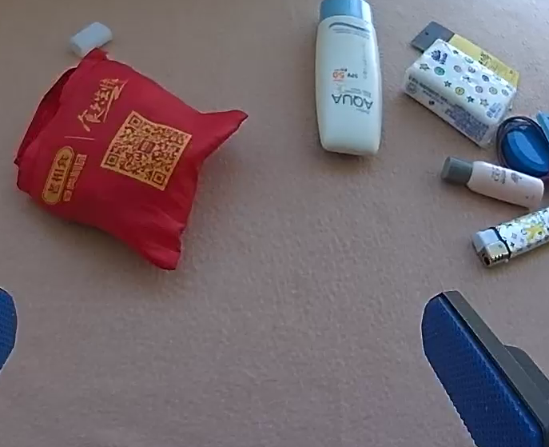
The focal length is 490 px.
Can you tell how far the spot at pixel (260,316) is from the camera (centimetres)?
25.5 centimetres
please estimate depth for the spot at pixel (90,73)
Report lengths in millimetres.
266 millimetres
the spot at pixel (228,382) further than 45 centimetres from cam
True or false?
false
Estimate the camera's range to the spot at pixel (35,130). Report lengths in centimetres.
26.3 centimetres
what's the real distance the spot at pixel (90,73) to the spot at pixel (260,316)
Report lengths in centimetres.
16.9 centimetres
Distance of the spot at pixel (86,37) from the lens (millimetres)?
325 millimetres
